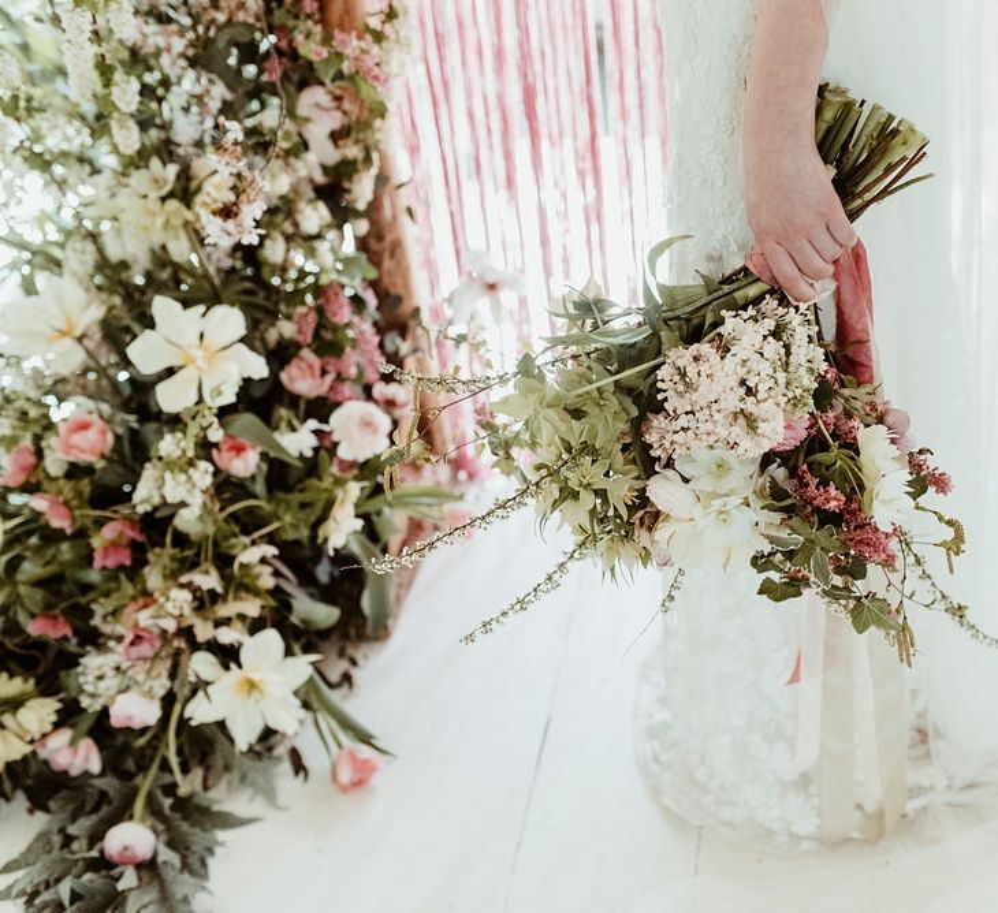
is the white flower at (196, 354) thinner than 0.06 m across
Reply YES or NO.
NO.
I'd like the real length of the pink rose at (69, 753), please. In metres, please.
0.07 m.
Estimate the distance from the camera to the pink rose at (69, 753). In metres, please.
1.62 m.
How far away from the viewer does the white flower at (196, 354) sit, in metres?
1.53 m.
how far between the white flower at (196, 354) and the pink rose at (69, 753)
In metres, please.
0.44 m.
